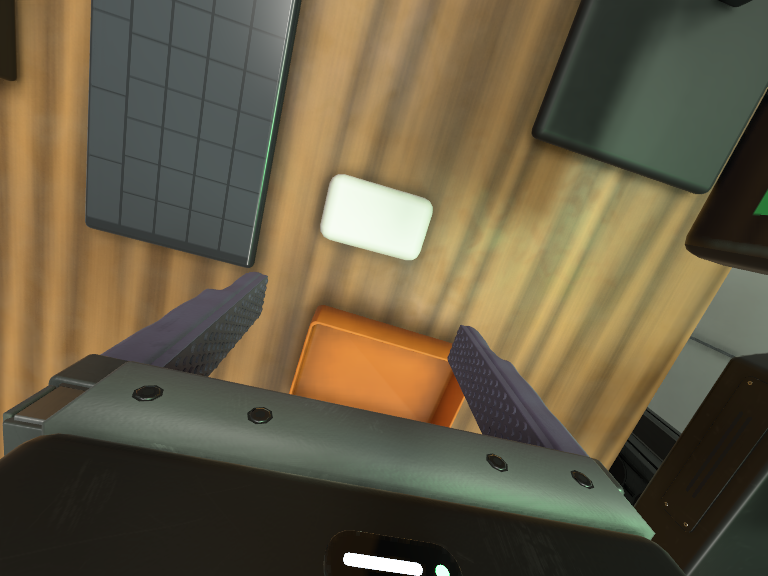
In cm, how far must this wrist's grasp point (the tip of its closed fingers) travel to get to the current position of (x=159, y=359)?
10.9

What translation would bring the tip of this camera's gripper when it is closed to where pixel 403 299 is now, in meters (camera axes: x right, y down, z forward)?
(0.034, -0.005, 0.178)

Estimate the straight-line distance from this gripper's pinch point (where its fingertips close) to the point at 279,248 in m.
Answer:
0.191

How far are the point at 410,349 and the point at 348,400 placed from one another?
12.4 centimetres

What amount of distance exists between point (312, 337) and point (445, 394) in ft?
0.568

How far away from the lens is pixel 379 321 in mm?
368

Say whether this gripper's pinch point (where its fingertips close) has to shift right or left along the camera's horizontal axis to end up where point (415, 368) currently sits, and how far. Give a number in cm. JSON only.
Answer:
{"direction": "right", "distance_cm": 5.0}

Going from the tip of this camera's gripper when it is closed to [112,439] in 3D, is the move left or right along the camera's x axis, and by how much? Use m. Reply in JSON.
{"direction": "left", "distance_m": 0.030}

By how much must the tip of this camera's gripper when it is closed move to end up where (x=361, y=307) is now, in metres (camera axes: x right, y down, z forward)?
(-0.013, 0.004, 0.178)

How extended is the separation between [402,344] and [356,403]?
4.77 inches

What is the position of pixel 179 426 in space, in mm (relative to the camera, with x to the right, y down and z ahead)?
(-35, 24, 55)

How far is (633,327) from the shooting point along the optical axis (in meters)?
0.388

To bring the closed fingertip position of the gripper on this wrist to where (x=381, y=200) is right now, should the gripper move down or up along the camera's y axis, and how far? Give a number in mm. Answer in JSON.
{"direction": "up", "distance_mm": 101}

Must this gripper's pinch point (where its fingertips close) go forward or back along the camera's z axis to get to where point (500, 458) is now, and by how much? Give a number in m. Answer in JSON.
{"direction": "back", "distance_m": 0.114}

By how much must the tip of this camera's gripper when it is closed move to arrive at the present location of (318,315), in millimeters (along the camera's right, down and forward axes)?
(-54, 10, 141)

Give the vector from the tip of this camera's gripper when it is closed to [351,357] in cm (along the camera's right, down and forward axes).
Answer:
(-2.6, 6.3, 19.2)

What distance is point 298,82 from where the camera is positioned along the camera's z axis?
0.965 ft

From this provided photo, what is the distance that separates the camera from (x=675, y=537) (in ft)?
1.236

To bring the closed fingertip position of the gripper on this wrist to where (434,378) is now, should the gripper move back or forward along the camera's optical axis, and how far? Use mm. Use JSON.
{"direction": "forward", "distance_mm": 207}

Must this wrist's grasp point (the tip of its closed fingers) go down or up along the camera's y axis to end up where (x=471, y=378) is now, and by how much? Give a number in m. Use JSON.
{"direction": "down", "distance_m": 0.026}
